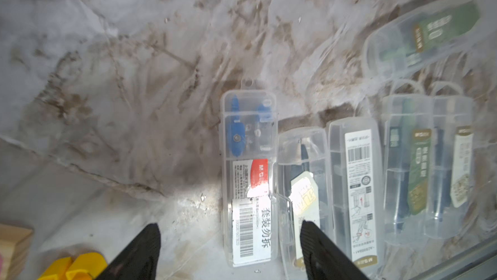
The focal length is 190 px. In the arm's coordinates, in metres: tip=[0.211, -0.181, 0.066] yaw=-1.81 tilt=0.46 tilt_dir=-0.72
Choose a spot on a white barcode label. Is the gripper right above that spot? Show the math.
White barcode label: at (251, 210)
Where the gripper would land: (216, 187)
Offset right in the picture ≈ 0.024 m
Offset up in the picture ≈ -0.013 m
Picture right, in the arm's axes = (cos(yaw), sin(yaw)) = (cos(-1.81), sin(-1.81)) = (-0.237, -0.972)
Picture up, in the arm's axes = (-sin(yaw), cos(yaw)) = (0.972, -0.237)
Move = offset right · picture right + offset up · picture up = 0.024 · (-0.237, -0.972) + (-0.013) · (0.972, -0.237) = (-0.018, -0.020) m
New position = tip + move = (0.211, -0.181) + (-0.018, -0.020) = (0.193, -0.201) m
Distance to move = √((-0.018)² + (-0.020)²) = 0.027 m
Lined up (within 0.02 m)? 0.027 ≥ 0.02, so no
